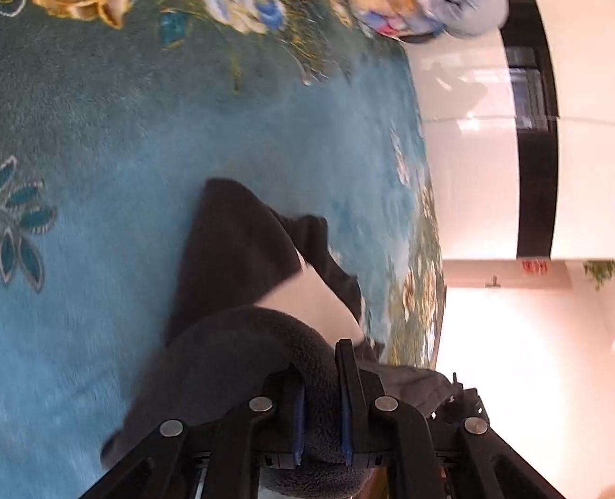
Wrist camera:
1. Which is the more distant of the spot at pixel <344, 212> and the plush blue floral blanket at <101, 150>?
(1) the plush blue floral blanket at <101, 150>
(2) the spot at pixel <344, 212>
2
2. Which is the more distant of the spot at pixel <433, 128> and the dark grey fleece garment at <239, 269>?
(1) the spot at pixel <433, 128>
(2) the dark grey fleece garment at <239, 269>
1
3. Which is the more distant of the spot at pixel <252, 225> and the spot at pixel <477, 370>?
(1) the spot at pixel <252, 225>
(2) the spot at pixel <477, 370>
2
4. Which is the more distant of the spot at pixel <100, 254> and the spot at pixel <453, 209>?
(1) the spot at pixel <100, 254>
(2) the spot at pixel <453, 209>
2
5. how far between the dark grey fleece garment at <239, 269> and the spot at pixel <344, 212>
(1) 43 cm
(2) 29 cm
2
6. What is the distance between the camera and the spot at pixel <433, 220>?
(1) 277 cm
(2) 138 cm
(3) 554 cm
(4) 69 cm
2
